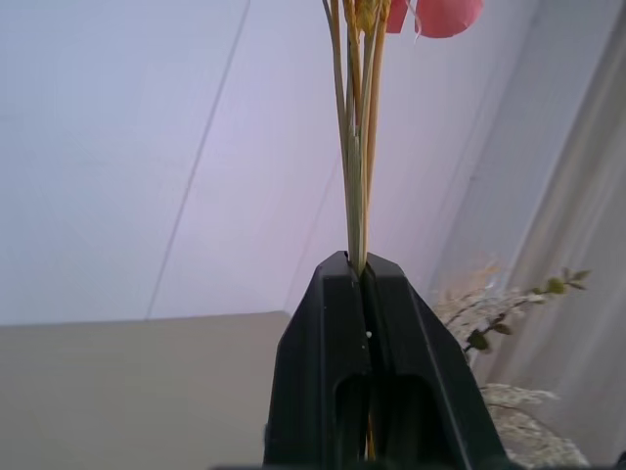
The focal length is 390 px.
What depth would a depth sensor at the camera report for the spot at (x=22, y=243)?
53 centimetres

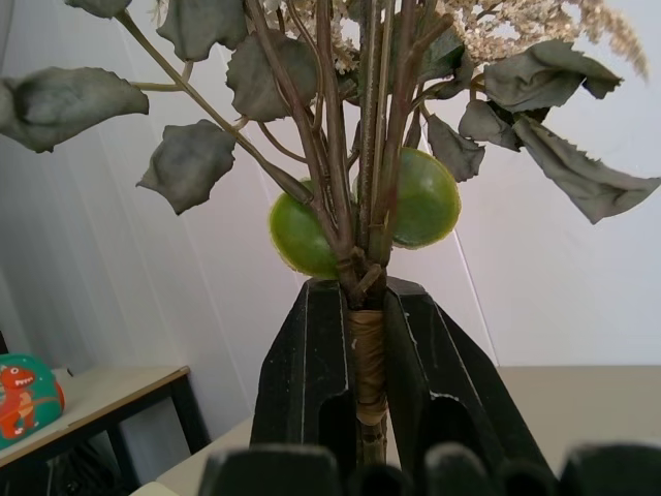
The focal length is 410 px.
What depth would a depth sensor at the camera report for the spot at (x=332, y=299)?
8 centimetres

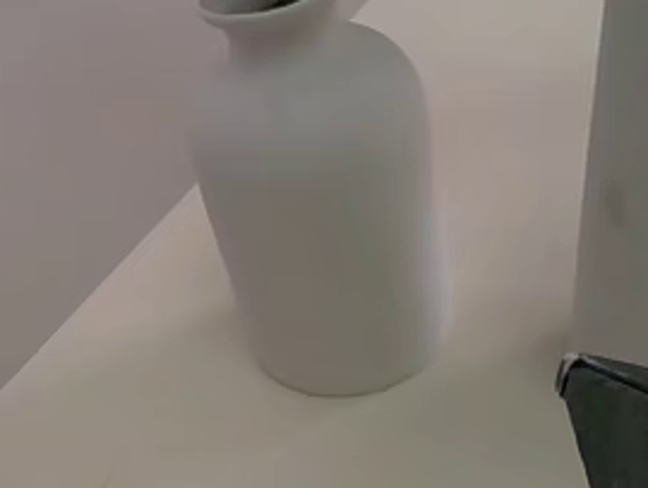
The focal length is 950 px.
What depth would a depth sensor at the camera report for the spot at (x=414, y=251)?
31 centimetres

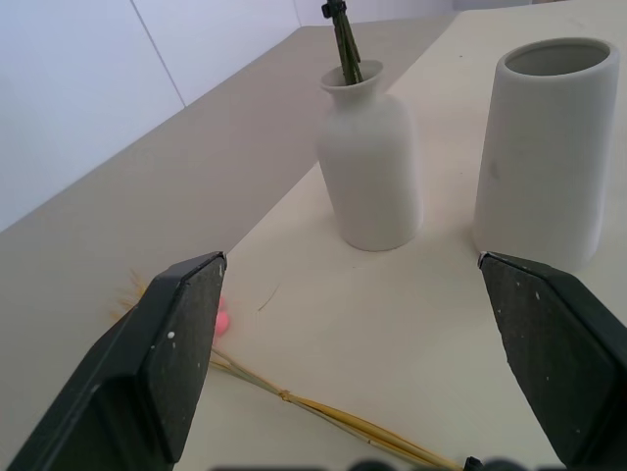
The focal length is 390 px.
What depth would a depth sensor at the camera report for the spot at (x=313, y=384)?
25 centimetres

